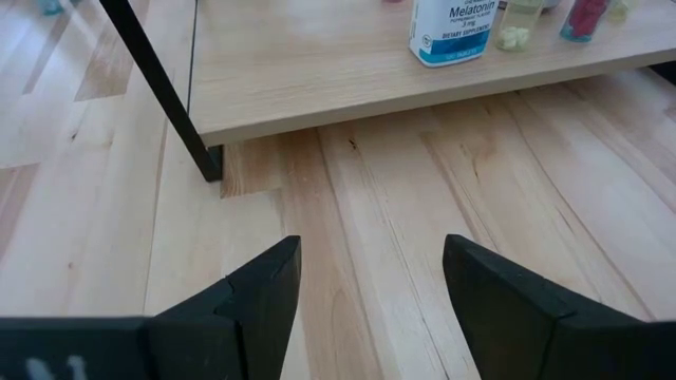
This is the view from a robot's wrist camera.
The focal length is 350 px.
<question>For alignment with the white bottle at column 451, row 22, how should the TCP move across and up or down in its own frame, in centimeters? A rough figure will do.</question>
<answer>right 6cm; up 8cm</answer>
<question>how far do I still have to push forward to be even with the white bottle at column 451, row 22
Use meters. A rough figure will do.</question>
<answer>0.14m</answer>
